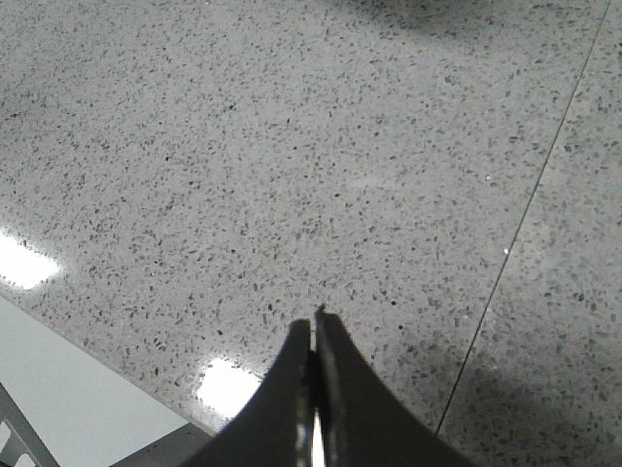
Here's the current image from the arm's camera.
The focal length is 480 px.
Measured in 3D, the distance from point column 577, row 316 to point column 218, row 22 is 26 cm.
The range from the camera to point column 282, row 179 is 25 cm.
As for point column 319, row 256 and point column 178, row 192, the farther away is point column 178, row 192.
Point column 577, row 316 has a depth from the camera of 19 cm.
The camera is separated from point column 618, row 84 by 22 cm.
